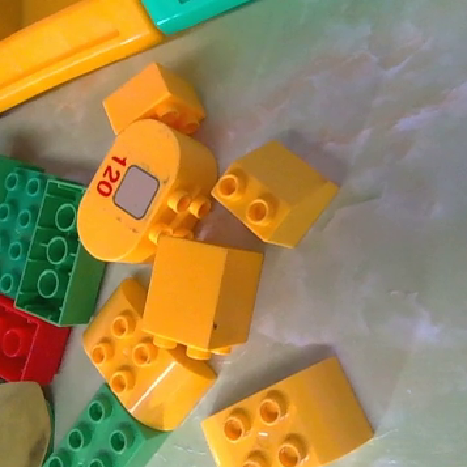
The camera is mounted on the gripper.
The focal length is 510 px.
Suppose the picture is mirrored top-to-bottom. Is the yellow brick seen at (291, 429) then to the left or right of the long green brick seen at (105, 450)? Answer: Right
Copying the photo's arrangement of the yellow brick seen at (291, 429) and the long green brick seen at (105, 450) onto a shelf, which side would the yellow brick seen at (291, 429) occupy, right or left? Answer: Right
